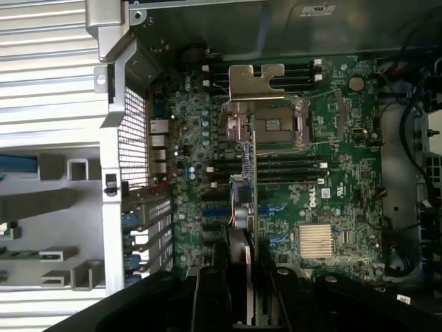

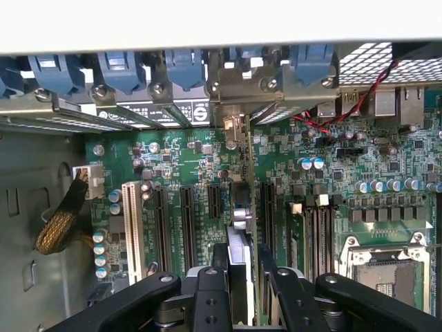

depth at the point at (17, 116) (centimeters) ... 10.1
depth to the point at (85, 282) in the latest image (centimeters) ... 20.4
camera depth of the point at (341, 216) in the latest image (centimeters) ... 21.5
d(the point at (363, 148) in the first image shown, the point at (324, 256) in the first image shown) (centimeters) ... 15.2
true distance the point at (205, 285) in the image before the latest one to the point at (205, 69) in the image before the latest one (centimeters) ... 31.3
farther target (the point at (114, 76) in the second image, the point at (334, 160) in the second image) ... point at (334, 160) in the second image
